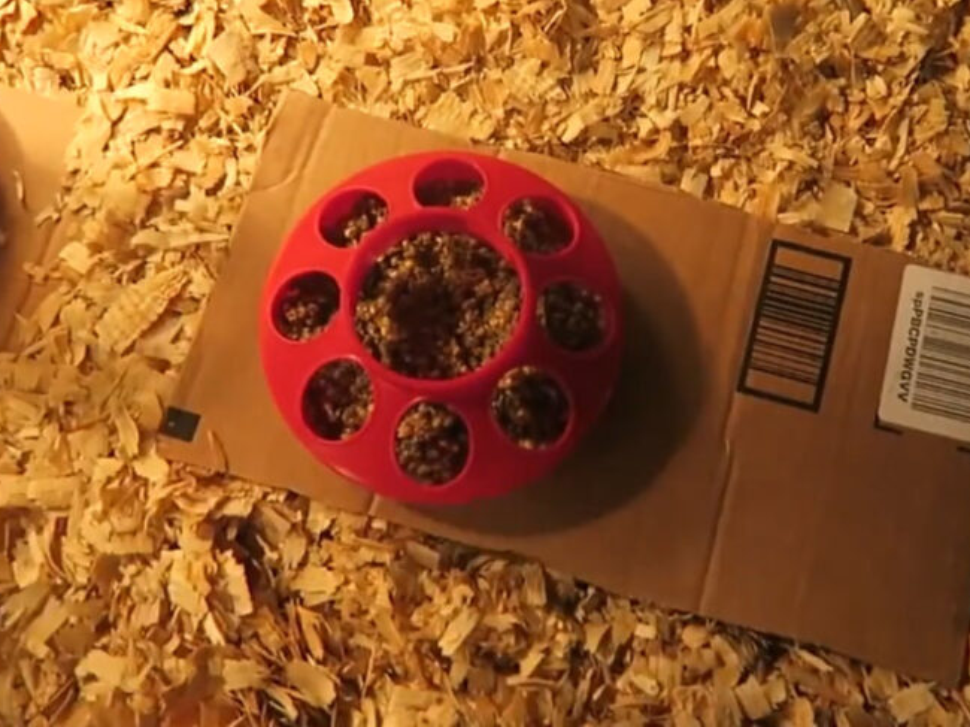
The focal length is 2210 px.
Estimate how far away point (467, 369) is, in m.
0.968
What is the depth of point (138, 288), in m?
1.035
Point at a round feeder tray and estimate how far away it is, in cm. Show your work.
Position in the image: (417, 333)
Endpoints: (266, 363), (618, 290)
Size in pixels = √((618 - 266)² + (363 - 290)²) = 359 px
Actual size ≈ 15.8 cm
Depth = focal length · actual size / size in pixels = 2210 · 15.8 / 359 = 97.3 cm
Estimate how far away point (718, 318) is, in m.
1.032
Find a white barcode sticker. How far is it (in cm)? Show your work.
Position in the image: (946, 356)
Endpoints: (939, 435), (954, 275)
Size in pixels = √((954 - 939)² + (435 - 275)²) = 161 px
Actual size ≈ 7.5 cm
Depth = focal length · actual size / size in pixels = 2210 · 7.5 / 161 = 103.0 cm
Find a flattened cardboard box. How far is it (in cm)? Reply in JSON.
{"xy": [693, 412], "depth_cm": 101.8}
